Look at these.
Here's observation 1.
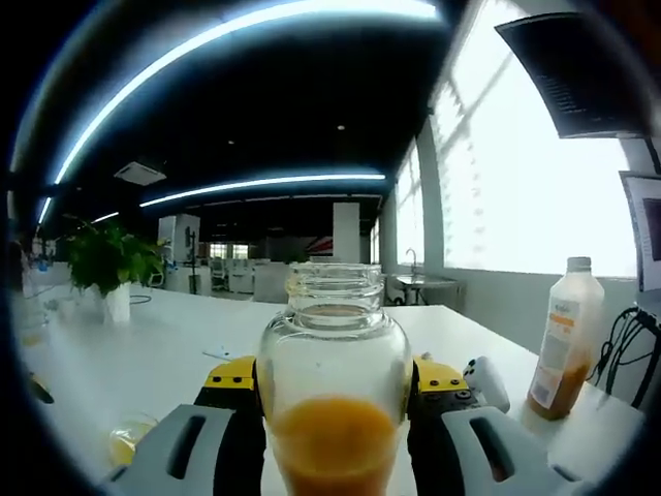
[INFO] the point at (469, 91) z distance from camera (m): 1.12
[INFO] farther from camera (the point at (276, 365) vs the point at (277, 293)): point at (277, 293)
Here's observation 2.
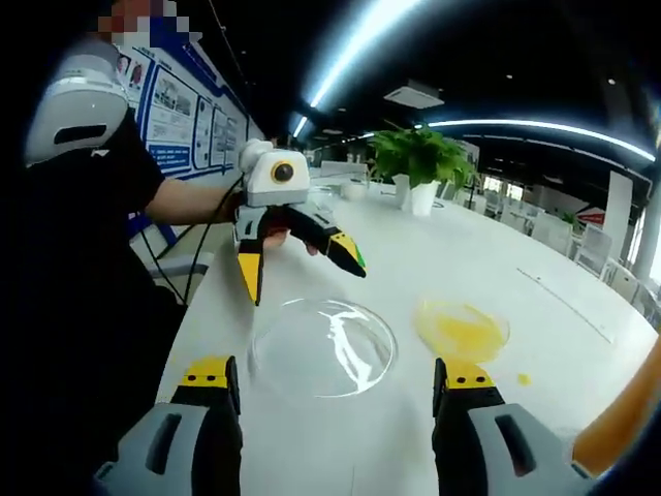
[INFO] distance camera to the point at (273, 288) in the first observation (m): 2.55
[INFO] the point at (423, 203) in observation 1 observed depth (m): 2.50
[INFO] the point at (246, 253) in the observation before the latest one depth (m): 4.93
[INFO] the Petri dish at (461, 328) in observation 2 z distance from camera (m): 0.19
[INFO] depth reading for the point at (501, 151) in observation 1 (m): 0.95
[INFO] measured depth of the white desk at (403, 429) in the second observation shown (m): 0.10
